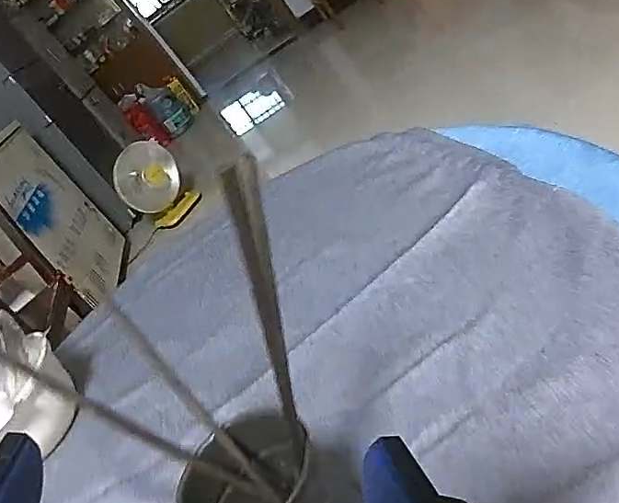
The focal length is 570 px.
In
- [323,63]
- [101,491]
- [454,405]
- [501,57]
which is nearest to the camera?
[454,405]

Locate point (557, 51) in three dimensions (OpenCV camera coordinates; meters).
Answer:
(0.959, -0.742, 1.889)

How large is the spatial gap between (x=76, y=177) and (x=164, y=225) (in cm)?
55.3

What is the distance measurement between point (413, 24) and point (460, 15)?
13.49 inches

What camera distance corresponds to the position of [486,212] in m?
0.468

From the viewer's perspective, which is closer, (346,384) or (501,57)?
(346,384)

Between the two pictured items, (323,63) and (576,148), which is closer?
(576,148)

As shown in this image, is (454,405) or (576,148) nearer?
(454,405)

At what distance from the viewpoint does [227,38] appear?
15.247 feet

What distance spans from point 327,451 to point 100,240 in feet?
7.741

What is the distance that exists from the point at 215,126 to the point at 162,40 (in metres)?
1.212

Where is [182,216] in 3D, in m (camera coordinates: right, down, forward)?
(-0.614, -0.172, 2.701)

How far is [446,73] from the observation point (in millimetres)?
2289

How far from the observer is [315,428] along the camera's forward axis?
392 millimetres

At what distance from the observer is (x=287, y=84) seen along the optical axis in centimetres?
347.4

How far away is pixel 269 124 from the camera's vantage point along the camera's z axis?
3051 millimetres

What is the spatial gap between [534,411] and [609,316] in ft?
0.247

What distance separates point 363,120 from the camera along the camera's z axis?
2385mm

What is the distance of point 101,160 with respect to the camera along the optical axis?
2987 millimetres

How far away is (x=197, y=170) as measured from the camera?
3174mm

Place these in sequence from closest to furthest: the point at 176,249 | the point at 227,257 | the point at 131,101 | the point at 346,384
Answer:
the point at 346,384
the point at 227,257
the point at 176,249
the point at 131,101

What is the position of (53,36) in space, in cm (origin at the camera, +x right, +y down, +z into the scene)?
(-187.7, -169.6, 378.7)

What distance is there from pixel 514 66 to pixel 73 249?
1.912 m
